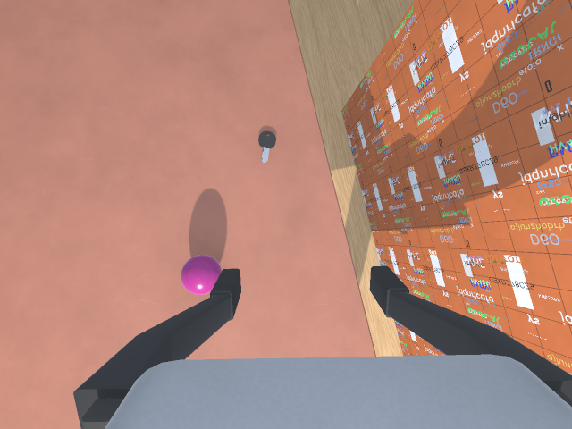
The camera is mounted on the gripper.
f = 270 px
1. which way to nudge the arm for the ball, left or right
Use a full sentence.
To line up with the ball, the gripper must shift left.
2. Please give the three-axis offset from the jaws to the key. Report lengths in cm. A rough figure will do. Use a full sentence.
The three-part move needed to put the fingertips on the key is 3 centimeters left, 7 centimeters up and 22 centimeters forward.
3. I need the approach-axis distance from the fingertips to the ball. Report lengths in cm. A rough figure will do. Use a full sentence.
Along where the gripper points, the separation between its tips and the ball is 13 centimeters.
4. Is point (x=225, y=340) on the gripper's right or left side? Use a full sentence.
To grasp point (x=225, y=340), the jaws have to slide left.
5. up or down, end-effector frame, gripper line to point (x=56, y=54), how far
Report lengths in cm. A rough figure will do. Use a full sentence.
The TCP, moving up or down in the tool frame to center on point (x=56, y=54), needs to go 18 centimeters up.
6. Point (x=170, y=147) — how much sideways and how much up or down to line up, in cm? A rough figure will do. Use a full sentence.
Getting the TCP in line with point (x=170, y=147) takes 15 centimeters left and 7 centimeters up.
7. how far is point (x=225, y=340) in front of gripper along the direction its pointing
Report lengths in cm. A rough figure will do. Use a full sentence.
Counting only the direction the gripper points, point (x=225, y=340) is ahead of the jaw tips by 15 centimeters.
